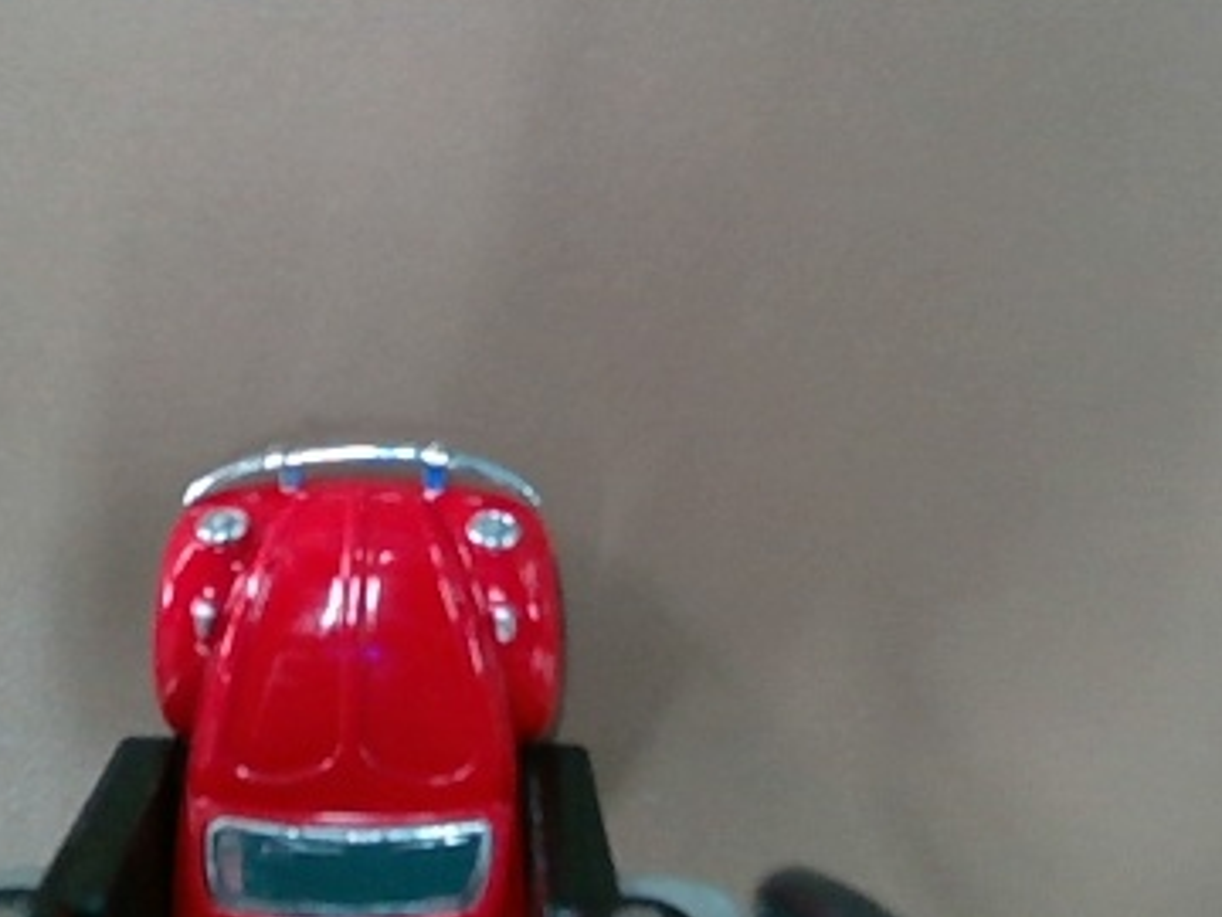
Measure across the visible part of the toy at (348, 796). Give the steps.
Physical size ≈ 3.5 cm
Endpoints: (181, 796), (524, 796)
Size in pixels = 524 - 181 = 343 px
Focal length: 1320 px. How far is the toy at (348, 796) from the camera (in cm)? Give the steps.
Distance = focal length · physical size / size in pixels = 1320 · 3.5 / 343 = 13.5 cm
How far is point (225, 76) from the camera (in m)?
0.17
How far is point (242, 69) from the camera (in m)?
0.17
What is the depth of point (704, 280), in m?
0.17
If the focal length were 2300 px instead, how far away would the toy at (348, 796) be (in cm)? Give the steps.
Distance = focal length · physical size / size in pixels = 2300 · 3.5 / 343 = 23.5 cm
